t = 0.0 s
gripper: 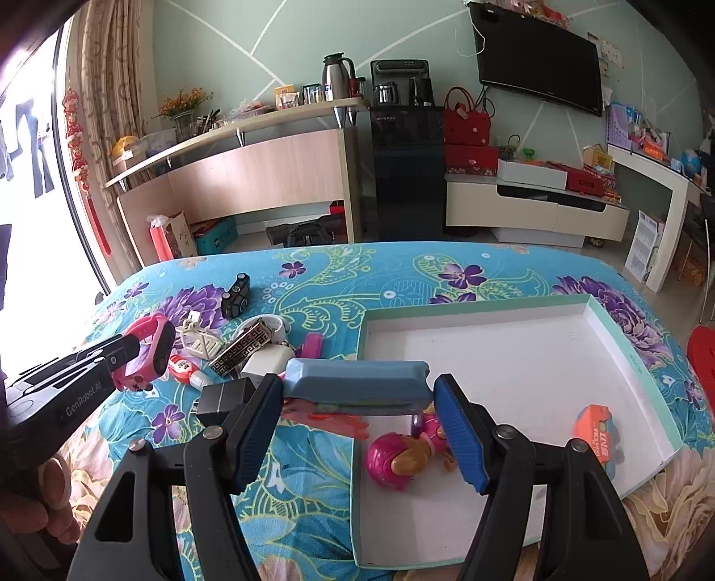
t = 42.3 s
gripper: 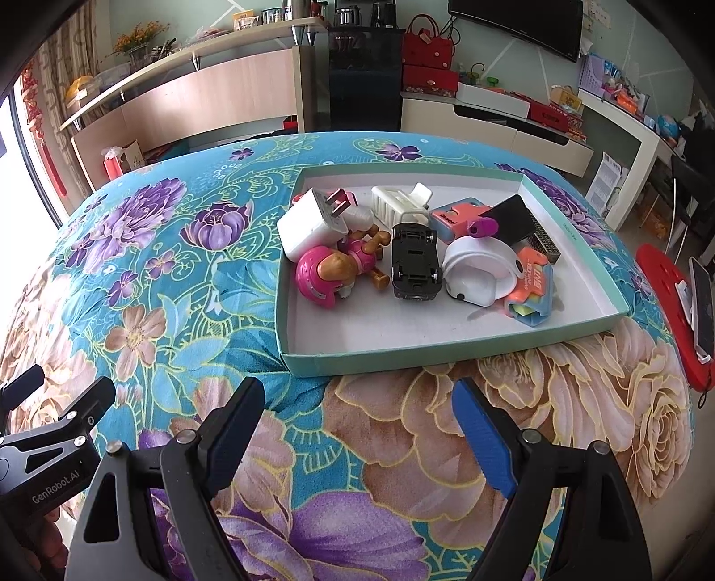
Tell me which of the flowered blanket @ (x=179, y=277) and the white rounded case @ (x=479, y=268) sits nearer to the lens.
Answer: white rounded case
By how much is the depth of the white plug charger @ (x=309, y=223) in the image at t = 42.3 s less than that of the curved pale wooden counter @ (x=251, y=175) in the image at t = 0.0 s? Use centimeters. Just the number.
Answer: 115.4
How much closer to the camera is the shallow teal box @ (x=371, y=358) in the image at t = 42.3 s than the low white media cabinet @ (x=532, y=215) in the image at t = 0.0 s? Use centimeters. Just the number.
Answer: 101.4
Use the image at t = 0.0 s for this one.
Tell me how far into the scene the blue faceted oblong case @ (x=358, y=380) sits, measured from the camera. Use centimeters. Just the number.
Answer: 11.2
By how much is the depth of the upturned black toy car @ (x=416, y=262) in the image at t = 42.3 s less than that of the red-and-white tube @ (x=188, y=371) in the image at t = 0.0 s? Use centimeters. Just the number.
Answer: 6.0
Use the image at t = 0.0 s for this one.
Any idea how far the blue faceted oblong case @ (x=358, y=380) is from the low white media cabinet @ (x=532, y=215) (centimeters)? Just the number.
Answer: 149.3
